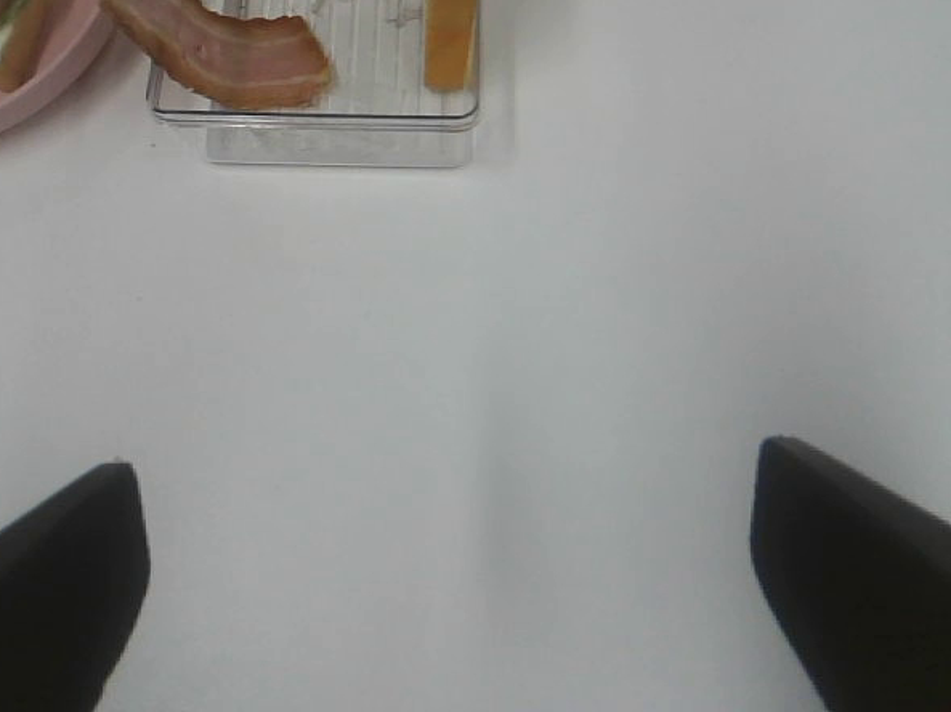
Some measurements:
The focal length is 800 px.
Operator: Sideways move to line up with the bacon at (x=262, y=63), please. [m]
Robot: My estimate is 0.074 metres to the left.
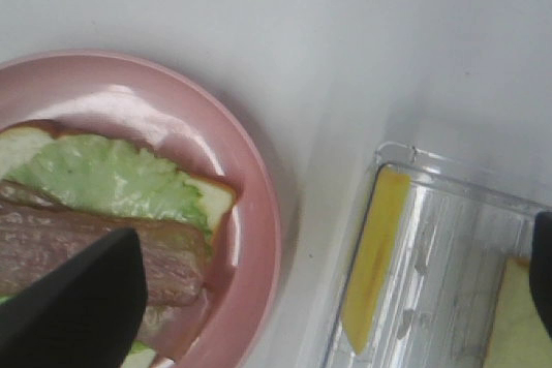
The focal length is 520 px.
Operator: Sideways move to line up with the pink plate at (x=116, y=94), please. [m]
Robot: My estimate is 0.117 metres to the left.
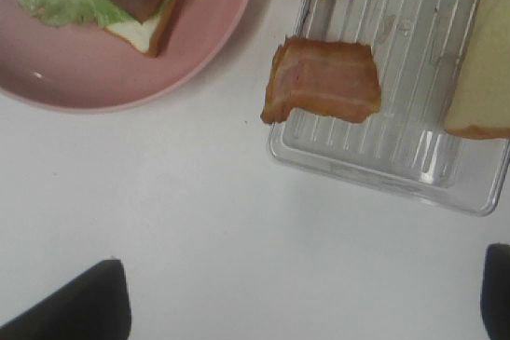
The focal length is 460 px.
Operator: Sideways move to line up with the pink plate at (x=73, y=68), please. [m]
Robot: My estimate is 0.136 metres to the left.
